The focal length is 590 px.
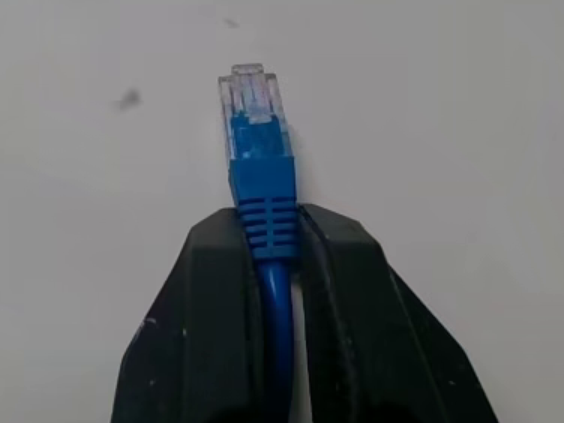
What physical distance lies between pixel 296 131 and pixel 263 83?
0.012 m

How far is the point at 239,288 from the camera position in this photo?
0.072 meters

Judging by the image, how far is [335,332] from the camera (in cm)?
7.0

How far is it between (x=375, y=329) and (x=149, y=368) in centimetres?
2.6

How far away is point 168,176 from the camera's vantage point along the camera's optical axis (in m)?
0.114

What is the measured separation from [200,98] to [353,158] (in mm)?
34

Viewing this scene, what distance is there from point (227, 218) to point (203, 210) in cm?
2.1

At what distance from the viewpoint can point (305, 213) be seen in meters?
0.094

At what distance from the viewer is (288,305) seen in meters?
0.092

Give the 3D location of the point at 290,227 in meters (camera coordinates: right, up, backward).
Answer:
(0.001, -0.002, -0.095)

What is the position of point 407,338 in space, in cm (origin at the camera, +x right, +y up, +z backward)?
(1.4, -1.4, -7.0)

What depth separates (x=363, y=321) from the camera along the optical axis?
70mm

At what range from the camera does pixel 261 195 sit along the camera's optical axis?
0.317ft

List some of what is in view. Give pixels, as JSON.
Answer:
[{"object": "blue ethernet cable", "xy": [260, 165]}]

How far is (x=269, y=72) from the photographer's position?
12.7cm
